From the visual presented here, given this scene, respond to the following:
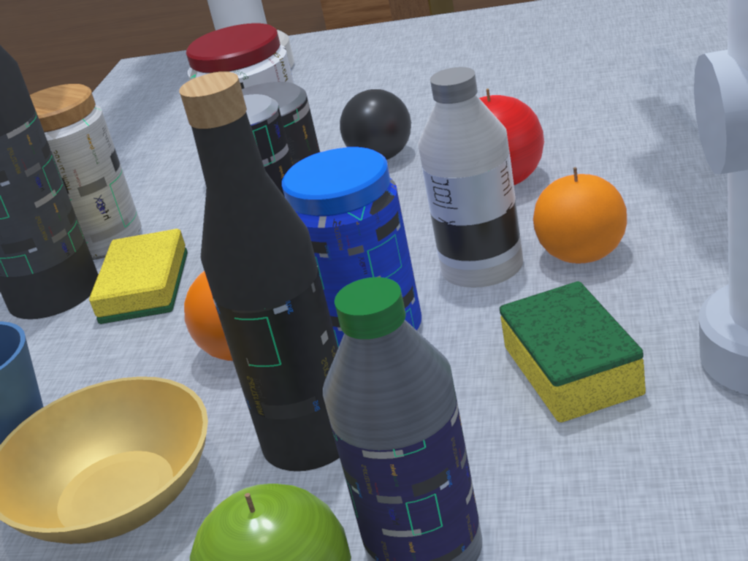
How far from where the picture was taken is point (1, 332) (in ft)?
2.215

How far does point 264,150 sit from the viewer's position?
0.747 metres

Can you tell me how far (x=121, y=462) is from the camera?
64.8 cm

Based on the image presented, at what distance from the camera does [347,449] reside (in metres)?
0.487

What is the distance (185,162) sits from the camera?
1029mm

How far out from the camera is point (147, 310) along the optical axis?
79.3 cm

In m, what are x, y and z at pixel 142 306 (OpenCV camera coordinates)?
(-0.174, 0.019, 0.790)

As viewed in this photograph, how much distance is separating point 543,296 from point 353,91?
1.659ft

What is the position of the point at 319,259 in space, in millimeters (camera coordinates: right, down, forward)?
(-34, -13, 656)

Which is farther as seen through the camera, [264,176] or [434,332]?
[434,332]

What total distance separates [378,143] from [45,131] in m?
0.275

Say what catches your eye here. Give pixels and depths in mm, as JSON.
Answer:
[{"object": "bowl", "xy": [101, 459], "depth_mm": 653}]

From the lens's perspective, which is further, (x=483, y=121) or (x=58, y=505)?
(x=483, y=121)

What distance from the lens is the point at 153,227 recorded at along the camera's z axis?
92.2cm

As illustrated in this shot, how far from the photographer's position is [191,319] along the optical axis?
2.284ft

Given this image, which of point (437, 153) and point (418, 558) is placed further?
point (437, 153)

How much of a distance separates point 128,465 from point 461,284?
0.859 ft

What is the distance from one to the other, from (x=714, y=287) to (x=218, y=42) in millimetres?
469
